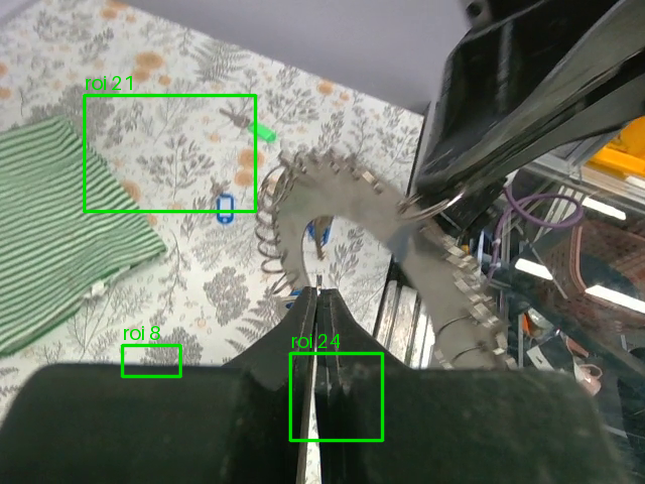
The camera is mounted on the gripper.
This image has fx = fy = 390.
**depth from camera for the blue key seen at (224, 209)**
It's 534 millimeters away.

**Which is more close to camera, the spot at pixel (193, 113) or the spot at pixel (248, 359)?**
The spot at pixel (248, 359).

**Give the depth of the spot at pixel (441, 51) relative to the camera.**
That's 680 millimeters.

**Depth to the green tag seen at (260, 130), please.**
I'd estimate 621 millimeters.

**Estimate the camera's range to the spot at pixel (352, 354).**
The camera is 83 millimeters from the spot at pixel (352, 354).

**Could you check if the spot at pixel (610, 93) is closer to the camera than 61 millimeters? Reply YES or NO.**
NO

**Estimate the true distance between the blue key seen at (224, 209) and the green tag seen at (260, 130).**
Roughly 164 millimeters.

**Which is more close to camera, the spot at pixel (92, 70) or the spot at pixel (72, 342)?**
The spot at pixel (72, 342) is closest.

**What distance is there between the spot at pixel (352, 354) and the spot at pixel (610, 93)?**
roughly 120 millimeters

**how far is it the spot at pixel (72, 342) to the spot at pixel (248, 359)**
Roughly 425 millimeters.

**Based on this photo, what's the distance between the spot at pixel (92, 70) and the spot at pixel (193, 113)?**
I get 180 millimeters.

